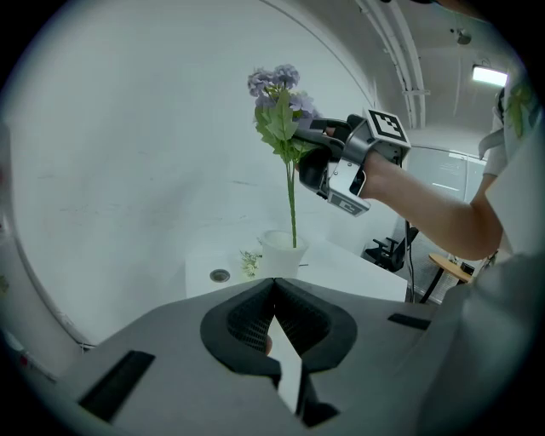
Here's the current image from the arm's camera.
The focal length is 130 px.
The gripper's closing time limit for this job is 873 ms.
<question>Depth to the purple flowers at (273,98), please. No need to be exact.</question>
<answer>That's 150 millimetres.</answer>
<question>How far is the round grommet at (220,276) from me, looking through this camera? No need to be exact.</question>
<answer>Its depth is about 431 millimetres.</answer>
<question>Checking: how far is pixel (384,186) from my camera right now? No need to be exact.</question>
<answer>Its depth is about 133 millimetres.</answer>
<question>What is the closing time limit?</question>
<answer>The closing time limit is 873 ms.</answer>
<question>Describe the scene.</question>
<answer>A person wearing a gripper-like device on their hand holds a stem of artificial-looking flowers over a white pot on a white table. The table stands near a plain white wall, with a dark chair and a round wooden surface in the background at the right. A dark gripper is visible at the bottom of the view.</answer>
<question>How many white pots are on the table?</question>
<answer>There is one white pot on the table.</answer>
